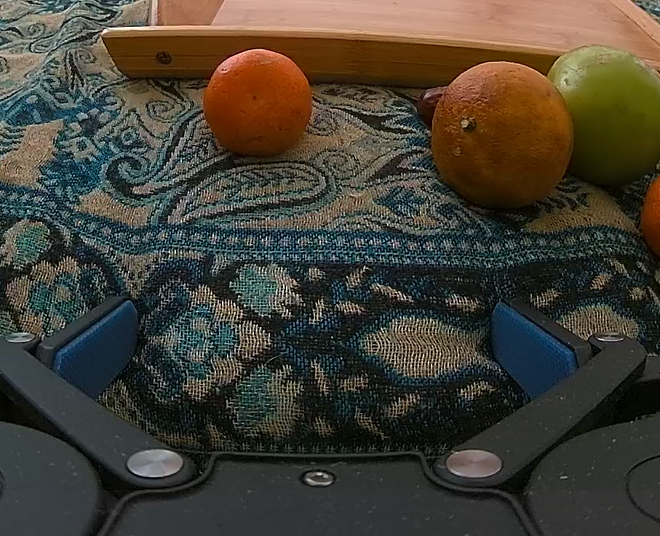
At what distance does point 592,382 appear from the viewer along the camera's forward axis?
8.0 cm

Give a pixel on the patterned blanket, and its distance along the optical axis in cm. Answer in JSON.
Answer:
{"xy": [30, 168], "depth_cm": 17.7}

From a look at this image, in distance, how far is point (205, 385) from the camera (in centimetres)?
13.7

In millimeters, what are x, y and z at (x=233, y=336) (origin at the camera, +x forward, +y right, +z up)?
(146, -26, -19)

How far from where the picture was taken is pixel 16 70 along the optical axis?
251 millimetres

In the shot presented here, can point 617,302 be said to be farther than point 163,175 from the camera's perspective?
No

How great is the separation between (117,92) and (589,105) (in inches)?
8.05

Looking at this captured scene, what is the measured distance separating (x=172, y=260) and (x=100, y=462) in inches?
4.18

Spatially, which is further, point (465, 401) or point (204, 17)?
point (204, 17)

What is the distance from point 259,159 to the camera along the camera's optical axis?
0.20 meters

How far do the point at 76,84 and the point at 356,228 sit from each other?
15.9cm

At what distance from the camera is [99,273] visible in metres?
0.16

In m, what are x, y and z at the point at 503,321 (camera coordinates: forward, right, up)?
(0.138, 0.045, -0.015)

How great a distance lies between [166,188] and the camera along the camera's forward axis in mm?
186

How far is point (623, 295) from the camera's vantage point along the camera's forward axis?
158 millimetres

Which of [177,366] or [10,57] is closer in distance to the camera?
[177,366]

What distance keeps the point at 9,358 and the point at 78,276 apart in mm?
75

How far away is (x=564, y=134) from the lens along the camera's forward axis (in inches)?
6.58
